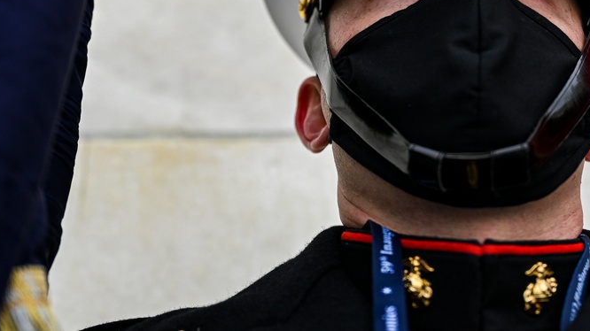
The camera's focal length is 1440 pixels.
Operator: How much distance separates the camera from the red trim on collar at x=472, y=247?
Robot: approximately 32.2 inches
